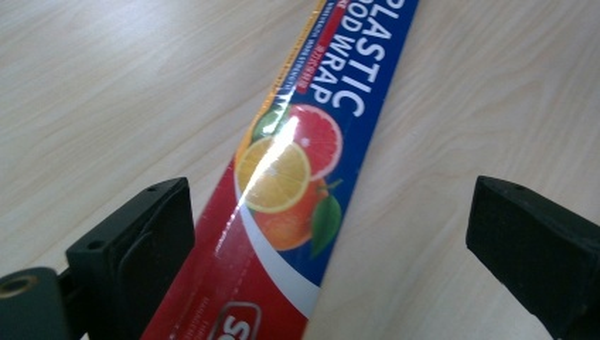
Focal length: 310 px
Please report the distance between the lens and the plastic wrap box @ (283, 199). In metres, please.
~0.115 meters
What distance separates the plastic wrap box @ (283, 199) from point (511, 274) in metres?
~0.073 meters
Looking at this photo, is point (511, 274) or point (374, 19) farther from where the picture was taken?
Point (374, 19)
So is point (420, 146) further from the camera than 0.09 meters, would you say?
Yes
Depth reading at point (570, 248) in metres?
~0.061 meters
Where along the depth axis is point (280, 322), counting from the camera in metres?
~0.102 meters
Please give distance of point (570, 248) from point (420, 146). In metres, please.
~0.136 meters
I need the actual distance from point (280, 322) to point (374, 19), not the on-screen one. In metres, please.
~0.145 meters
